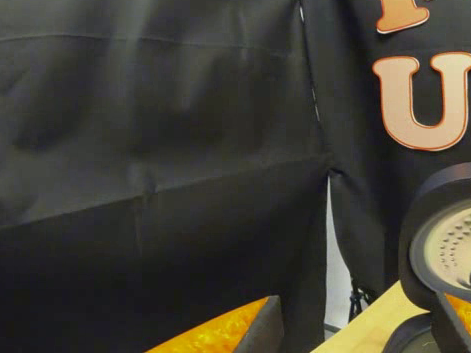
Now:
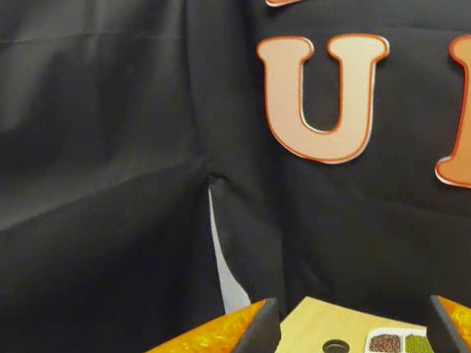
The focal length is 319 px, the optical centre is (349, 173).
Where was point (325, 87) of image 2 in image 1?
[430, 92]
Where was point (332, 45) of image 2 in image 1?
[434, 61]
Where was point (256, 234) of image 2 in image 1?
[367, 222]
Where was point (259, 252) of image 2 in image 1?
[364, 236]
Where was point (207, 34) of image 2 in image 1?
[326, 56]
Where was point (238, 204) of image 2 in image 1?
[350, 195]
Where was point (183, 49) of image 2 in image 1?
[305, 68]
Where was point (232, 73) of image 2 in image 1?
[347, 89]
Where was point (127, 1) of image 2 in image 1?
[260, 26]
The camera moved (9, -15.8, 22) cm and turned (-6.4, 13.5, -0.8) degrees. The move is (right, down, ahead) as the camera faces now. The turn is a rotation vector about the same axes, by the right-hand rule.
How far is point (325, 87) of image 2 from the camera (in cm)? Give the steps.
Match in image 1: (430, 92)
Lens distortion: too large to triangulate
Depth by eye ~ 69.4 cm
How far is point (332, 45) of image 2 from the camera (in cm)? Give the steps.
Match in image 1: (434, 61)
Lens distortion: too large to triangulate
Depth by eye ~ 64.9 cm
